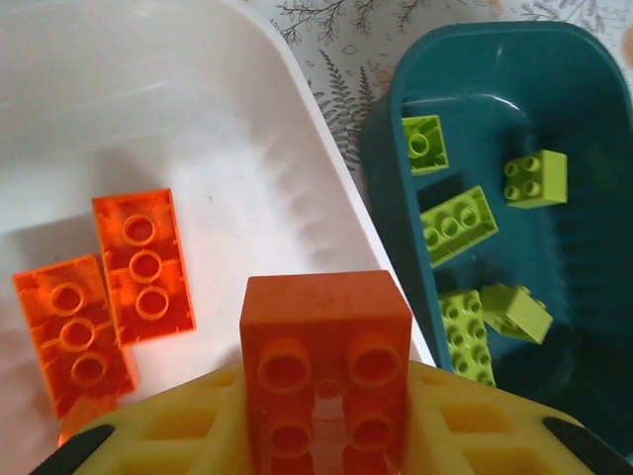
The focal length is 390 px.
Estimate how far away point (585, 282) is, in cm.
26.5
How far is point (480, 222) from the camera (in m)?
0.250
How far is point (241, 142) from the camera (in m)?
0.210
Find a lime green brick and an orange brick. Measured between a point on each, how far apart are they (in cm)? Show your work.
Lime green brick: at (535, 177), depth ~ 24.6 cm
Orange brick: at (326, 336), depth ~ 7.1 cm
Gap across the image ~ 14.9 cm
Depth gap = 24.6 - 7.1 = 17.5 cm
Straight-line distance = sqrt(gap across the image**2 + depth gap**2) = sqrt(14.9**2 + 17.5**2) = 23.0 cm
